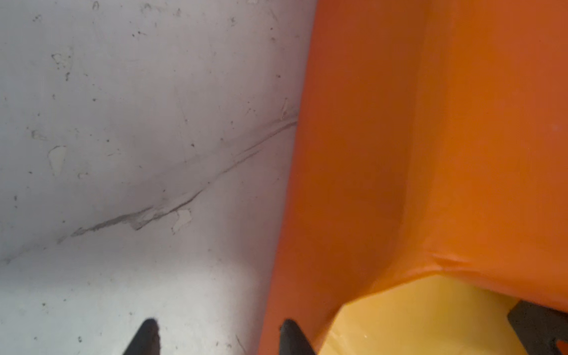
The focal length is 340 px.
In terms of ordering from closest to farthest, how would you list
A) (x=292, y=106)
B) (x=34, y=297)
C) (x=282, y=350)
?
(x=282, y=350)
(x=34, y=297)
(x=292, y=106)

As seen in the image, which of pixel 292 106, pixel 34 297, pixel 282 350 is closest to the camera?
pixel 282 350

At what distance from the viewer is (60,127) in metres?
0.121

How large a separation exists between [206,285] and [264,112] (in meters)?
0.076

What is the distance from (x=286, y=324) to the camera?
9.6cm

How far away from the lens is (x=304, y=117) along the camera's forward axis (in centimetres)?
15.4

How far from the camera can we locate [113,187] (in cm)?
13.0

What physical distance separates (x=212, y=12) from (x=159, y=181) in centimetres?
7.4

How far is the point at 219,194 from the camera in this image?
148 mm

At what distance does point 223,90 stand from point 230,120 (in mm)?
13

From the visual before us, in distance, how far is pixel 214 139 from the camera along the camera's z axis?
0.477ft

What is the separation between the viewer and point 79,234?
0.413 feet

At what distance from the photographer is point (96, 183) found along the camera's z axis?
0.418 feet

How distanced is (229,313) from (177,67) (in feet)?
0.341

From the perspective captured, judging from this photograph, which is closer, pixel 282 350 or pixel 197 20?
pixel 282 350

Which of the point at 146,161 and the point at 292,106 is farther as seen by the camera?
the point at 292,106

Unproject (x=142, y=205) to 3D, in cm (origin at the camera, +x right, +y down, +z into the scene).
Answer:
(-6.0, 1.1, 13.5)

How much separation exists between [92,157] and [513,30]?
0.476ft

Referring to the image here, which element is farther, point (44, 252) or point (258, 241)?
point (258, 241)

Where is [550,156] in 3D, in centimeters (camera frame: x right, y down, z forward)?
(7.0, -0.6, 10.6)

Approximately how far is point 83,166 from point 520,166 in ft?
0.475

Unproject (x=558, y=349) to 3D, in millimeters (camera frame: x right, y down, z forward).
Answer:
(113, 67, 172)

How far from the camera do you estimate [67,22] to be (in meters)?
0.120
